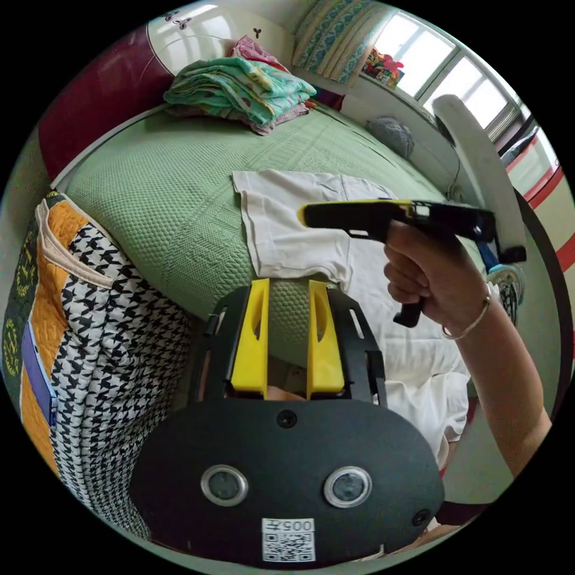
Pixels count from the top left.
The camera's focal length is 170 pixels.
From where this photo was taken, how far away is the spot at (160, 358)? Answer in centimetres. 40.7cm from the camera.
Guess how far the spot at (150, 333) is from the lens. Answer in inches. It's about 13.2in away.
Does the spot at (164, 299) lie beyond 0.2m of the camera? yes
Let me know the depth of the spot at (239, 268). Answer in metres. 0.224m from the camera.
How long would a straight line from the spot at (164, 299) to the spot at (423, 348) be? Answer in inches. Approximately 23.2in.
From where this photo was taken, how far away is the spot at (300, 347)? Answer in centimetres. 24.9cm.
